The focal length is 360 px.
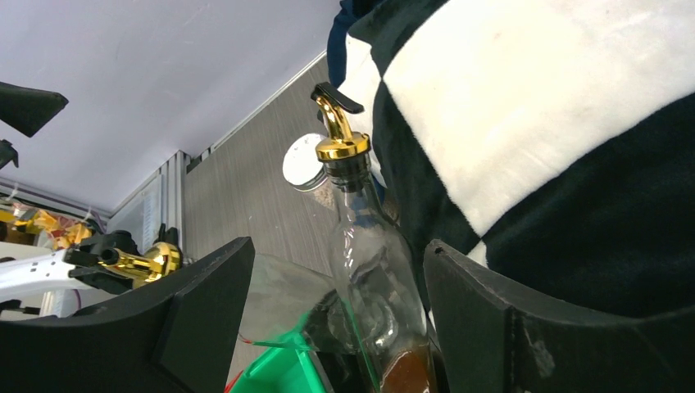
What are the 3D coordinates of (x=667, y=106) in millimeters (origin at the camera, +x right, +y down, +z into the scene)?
(127, -37, 138)

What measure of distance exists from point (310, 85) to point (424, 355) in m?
0.490

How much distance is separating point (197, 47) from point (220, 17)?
0.073 meters

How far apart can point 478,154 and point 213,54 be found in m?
0.644

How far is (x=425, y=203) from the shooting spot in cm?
22.4

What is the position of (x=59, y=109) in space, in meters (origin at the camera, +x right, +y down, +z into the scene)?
(-0.299, -0.097, 0.369)

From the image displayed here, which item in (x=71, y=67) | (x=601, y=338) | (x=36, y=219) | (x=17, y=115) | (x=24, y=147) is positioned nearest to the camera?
(x=601, y=338)

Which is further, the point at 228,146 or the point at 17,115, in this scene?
the point at 228,146

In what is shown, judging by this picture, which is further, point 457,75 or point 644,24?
point 457,75

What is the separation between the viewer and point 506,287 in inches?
3.51

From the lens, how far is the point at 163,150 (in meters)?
0.821

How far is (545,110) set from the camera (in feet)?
0.541

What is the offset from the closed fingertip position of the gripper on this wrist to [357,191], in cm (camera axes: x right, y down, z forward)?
(1.2, -2.4, 7.8)

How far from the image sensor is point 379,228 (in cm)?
24.2

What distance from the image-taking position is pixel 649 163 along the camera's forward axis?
13.4 cm

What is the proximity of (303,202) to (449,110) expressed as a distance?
0.355 metres

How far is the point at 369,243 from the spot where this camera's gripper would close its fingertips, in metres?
0.092

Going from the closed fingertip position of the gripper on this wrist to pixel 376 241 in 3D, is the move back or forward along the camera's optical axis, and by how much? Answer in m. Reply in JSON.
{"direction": "forward", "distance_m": 0.090}

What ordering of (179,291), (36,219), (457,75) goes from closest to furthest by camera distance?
(179,291) < (457,75) < (36,219)

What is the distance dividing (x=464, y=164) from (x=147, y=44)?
664 millimetres

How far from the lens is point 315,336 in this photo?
33.6 centimetres

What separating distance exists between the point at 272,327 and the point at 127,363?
0.216 meters

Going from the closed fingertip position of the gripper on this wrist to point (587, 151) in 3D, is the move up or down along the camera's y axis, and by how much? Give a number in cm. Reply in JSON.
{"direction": "up", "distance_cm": 3.9}

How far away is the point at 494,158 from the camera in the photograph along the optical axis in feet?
0.579

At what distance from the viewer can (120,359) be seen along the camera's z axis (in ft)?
0.200

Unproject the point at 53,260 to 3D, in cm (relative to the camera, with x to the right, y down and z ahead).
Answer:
(-45.4, 9.4, 54.9)

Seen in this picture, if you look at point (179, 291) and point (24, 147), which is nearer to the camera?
point (179, 291)
